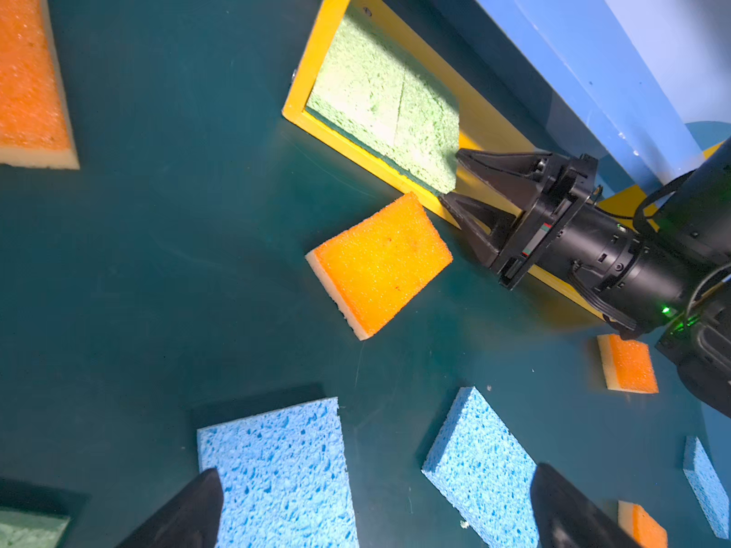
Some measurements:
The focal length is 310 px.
What's the distance to pixel (465, 515) from the camera position?
0.209 meters
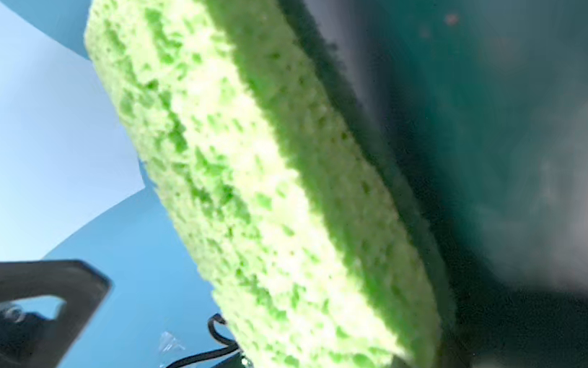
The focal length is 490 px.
What's the distance to pixel (353, 151) from the camera position?
0.096 meters
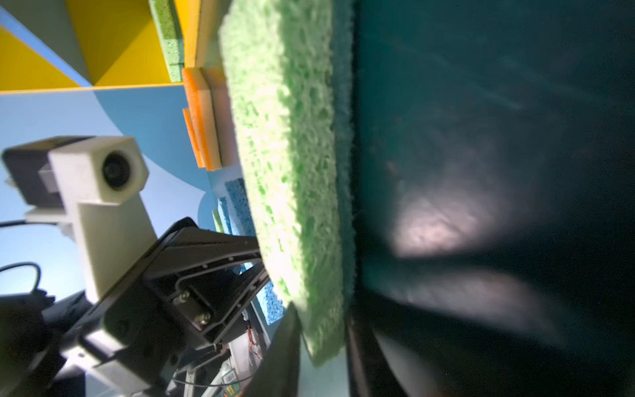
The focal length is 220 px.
What's the distance to pixel (418, 272) from the camera position?
0.061 meters
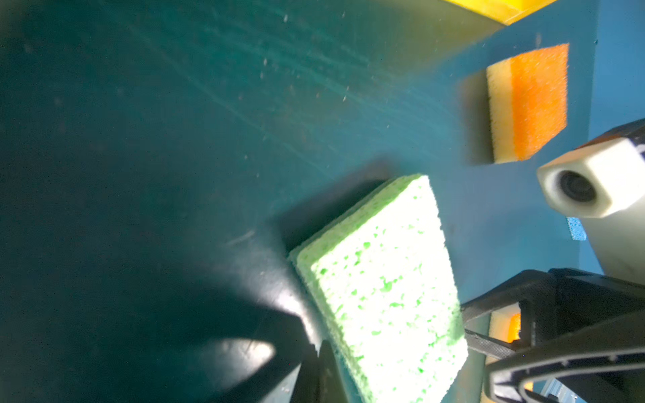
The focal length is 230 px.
What's the distance to pixel (367, 120) from the camera position?
0.108 meters
